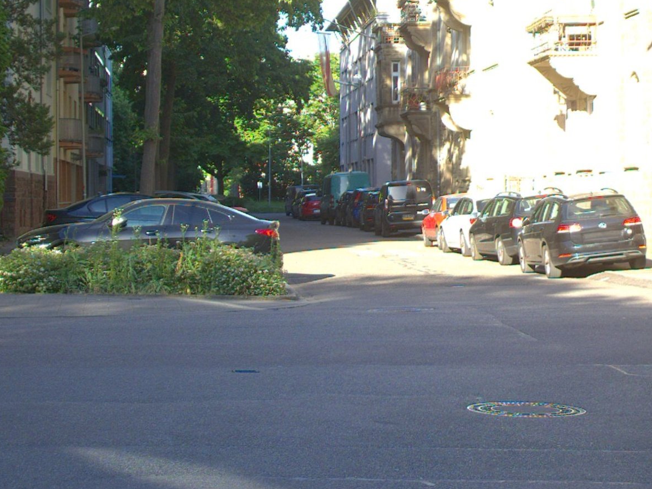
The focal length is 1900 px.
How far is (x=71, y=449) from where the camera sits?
10.5 meters

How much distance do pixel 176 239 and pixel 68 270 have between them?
5.15 ft

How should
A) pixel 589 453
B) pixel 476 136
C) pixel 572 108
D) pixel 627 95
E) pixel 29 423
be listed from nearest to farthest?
pixel 589 453 → pixel 29 423 → pixel 627 95 → pixel 572 108 → pixel 476 136

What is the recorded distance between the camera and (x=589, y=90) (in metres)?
46.8

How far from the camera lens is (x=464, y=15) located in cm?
6662

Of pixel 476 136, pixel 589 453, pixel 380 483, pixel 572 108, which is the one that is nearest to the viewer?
pixel 380 483

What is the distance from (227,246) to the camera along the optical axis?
27.7 meters

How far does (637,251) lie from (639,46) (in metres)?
11.5

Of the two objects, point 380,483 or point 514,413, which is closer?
point 380,483

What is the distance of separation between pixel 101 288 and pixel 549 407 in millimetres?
14960

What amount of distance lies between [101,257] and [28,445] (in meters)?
16.8

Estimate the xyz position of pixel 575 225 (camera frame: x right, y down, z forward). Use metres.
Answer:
(4.30, -0.32, 32.61)

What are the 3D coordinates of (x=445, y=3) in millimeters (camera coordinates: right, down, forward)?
(4780, -9566, 75751)

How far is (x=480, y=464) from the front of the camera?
10043 mm

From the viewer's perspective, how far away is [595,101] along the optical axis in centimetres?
4661

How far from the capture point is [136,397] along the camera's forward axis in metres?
13.0

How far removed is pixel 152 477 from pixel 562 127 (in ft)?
143

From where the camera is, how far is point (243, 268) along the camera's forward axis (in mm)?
26943

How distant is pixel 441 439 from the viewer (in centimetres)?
1096

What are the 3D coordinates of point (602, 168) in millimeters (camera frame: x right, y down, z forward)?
(6623, -1809, 45402)

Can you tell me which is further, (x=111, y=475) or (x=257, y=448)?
(x=257, y=448)

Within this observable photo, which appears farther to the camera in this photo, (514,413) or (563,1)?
(563,1)

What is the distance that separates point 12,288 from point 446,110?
50.4 metres
